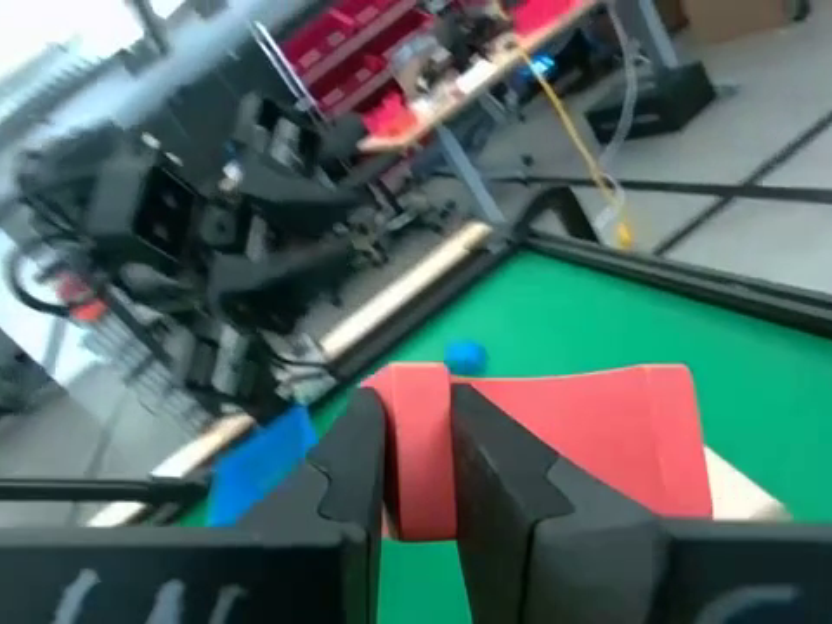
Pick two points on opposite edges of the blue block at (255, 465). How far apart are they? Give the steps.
Physical size ~ 12.3 cm
Opposite edges: (209, 506), (309, 418)
Apparent size = sqrt((309 - 209)**2 + (506 - 418)**2) = 133 px
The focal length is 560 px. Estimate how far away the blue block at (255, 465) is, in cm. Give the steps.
Distance from the camera = focal length * physical size / apparent size = 560 * 12.3 / 133 = 51.8 cm
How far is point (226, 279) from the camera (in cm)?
28.8
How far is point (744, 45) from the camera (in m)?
2.623
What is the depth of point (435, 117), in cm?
220.0
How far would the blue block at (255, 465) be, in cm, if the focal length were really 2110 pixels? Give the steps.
Distance from the camera = focal length * physical size / apparent size = 2110 * 12.3 / 133 = 195.1 cm
